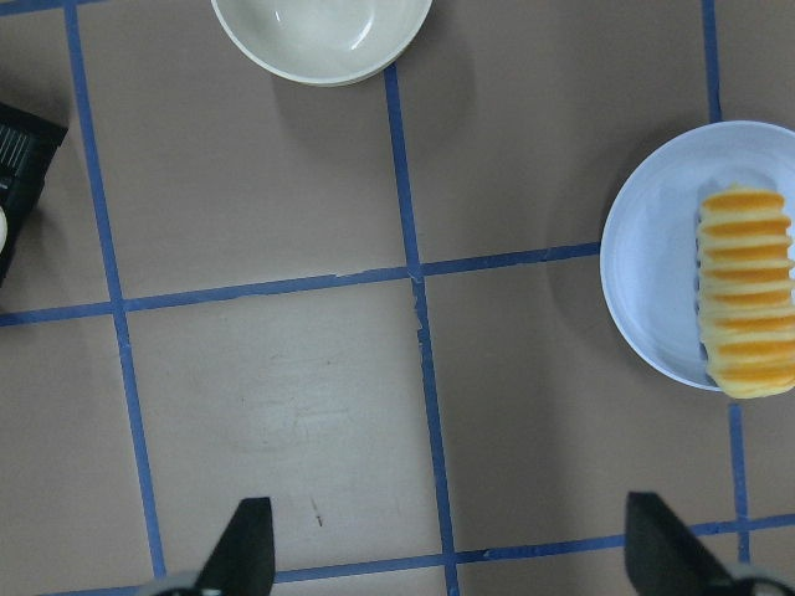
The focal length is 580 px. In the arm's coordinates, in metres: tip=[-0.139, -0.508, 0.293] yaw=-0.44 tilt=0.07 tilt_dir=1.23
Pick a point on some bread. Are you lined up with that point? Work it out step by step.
Bread: pixel (745, 304)
Spot straight below the gripper: (422, 356)
Error right in the picture ≈ 0.225 m
Error up in the picture ≈ 0.039 m
Picture right, in the arm's axes = (cos(yaw), sin(yaw)) = (cos(-0.44), sin(-0.44)) = (0.905, -0.426)
Picture up, in the arm's axes = (-sin(yaw), cos(yaw)) = (0.426, 0.905)
Move = error right × picture right + error up × picture up = 0.225 × (0.905, -0.426) + 0.039 × (0.426, 0.905) = (0.220, -0.061) m
Target = tip + move = (-0.139, -0.508) + (0.220, -0.061) = (0.081, -0.569) m
Length of the move = √(0.220² + (-0.061)²) = 0.228 m
Lined up (within 0.02 m)? 0.228 ≥ 0.02, so no
